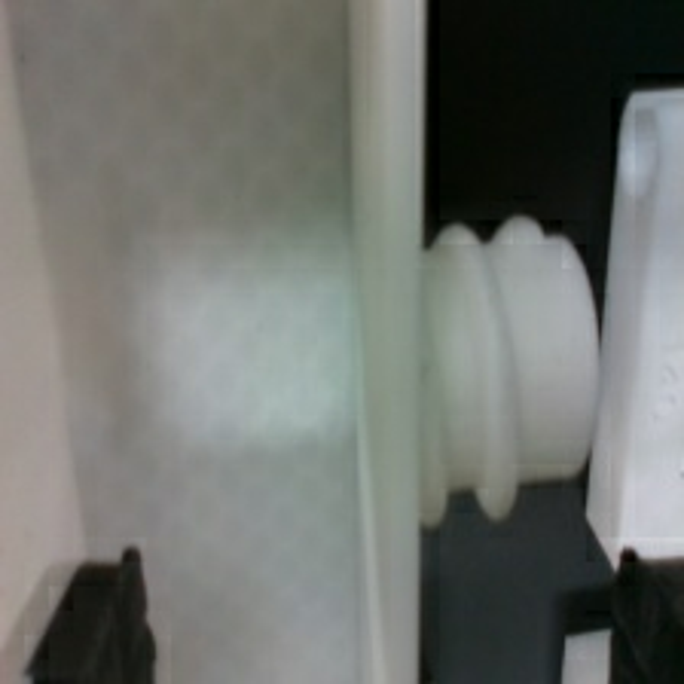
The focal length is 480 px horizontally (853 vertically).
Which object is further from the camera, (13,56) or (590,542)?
(590,542)

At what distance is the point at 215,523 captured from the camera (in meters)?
0.106

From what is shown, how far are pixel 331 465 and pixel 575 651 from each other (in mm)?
68

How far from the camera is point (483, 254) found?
61 mm

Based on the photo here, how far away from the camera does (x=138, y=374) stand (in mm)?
98

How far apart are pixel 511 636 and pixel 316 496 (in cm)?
5.4

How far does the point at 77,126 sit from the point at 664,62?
0.111 meters

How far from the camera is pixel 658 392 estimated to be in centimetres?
9.6

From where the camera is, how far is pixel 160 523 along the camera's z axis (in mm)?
105

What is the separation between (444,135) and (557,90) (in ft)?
0.073

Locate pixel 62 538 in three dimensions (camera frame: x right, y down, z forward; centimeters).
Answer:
(-5.8, 2.3, 10.0)

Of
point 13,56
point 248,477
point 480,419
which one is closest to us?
point 480,419

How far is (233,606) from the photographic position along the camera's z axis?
0.111 metres

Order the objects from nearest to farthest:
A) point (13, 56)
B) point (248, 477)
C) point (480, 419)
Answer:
point (480, 419) < point (13, 56) < point (248, 477)

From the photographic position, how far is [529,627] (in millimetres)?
120

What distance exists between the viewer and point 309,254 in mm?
96

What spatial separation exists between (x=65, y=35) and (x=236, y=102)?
0.098ft

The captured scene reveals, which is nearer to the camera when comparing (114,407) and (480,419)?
(480,419)

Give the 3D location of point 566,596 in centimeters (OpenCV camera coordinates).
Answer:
(5.4, 3.6, 11.9)

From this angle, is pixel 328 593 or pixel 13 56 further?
pixel 328 593

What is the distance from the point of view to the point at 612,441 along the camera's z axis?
0.332 ft

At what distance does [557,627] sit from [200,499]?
0.291 ft

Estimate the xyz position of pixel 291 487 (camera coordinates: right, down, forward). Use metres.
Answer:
(-0.012, 0.019, 0.106)
